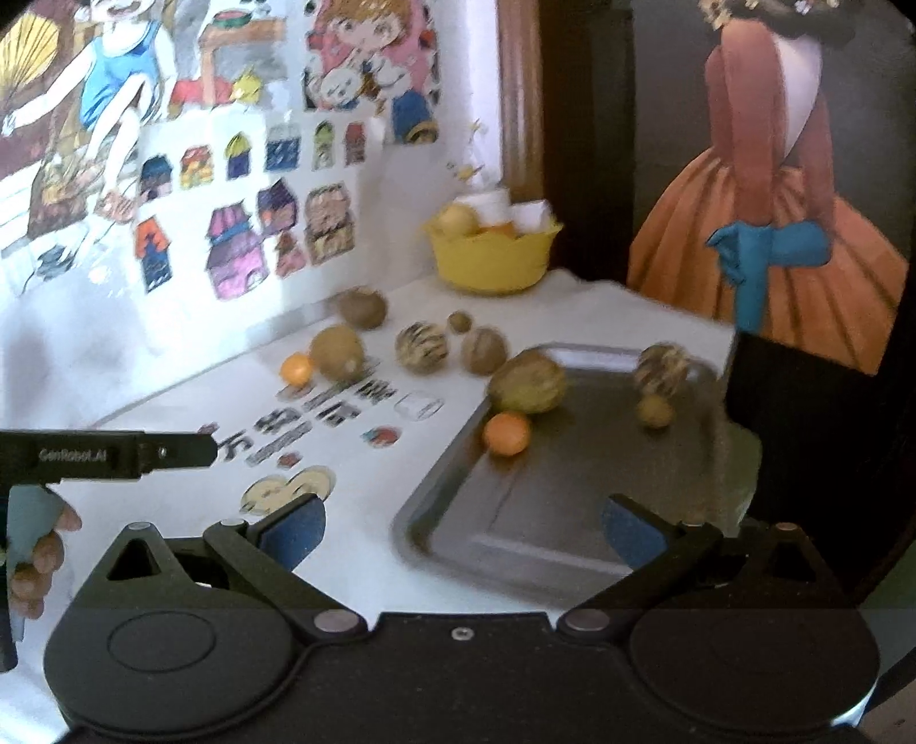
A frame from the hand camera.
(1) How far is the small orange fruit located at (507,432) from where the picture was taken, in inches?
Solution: 12.3 in, roughly.
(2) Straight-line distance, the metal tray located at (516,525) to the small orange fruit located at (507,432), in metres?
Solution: The distance is about 0.074 m.
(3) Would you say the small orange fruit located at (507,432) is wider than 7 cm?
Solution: No
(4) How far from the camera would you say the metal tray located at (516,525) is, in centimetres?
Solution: 26.3 cm, roughly.
